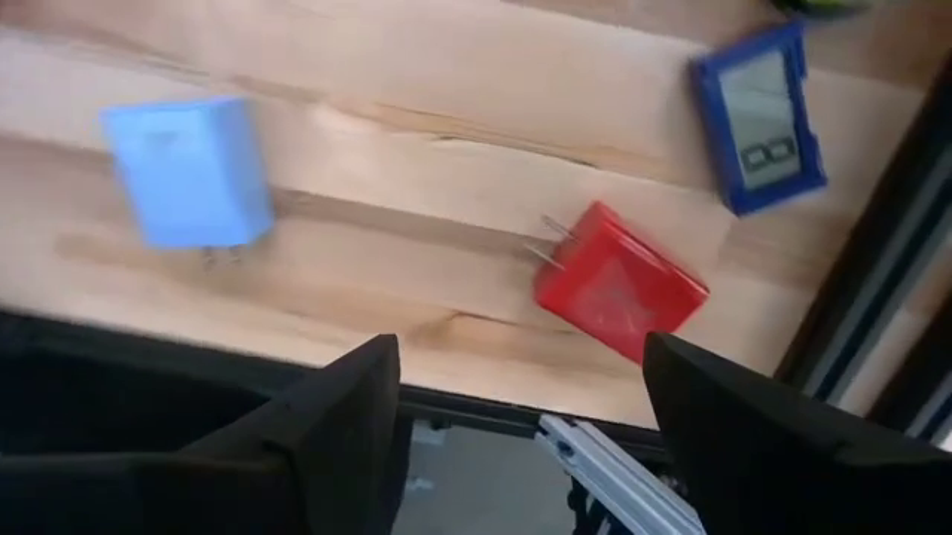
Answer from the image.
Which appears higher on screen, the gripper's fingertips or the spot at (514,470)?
the gripper's fingertips
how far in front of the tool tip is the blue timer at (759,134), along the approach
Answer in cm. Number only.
10.1
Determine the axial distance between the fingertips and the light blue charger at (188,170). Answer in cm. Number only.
8.6
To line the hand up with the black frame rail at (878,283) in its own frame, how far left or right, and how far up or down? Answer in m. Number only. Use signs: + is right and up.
[0.153, -0.020]
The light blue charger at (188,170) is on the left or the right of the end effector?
left
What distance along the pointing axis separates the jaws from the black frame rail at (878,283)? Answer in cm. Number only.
8.9
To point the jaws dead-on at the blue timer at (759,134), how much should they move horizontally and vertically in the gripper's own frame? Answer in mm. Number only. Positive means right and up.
[97, 39]
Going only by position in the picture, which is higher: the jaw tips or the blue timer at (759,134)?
the blue timer at (759,134)
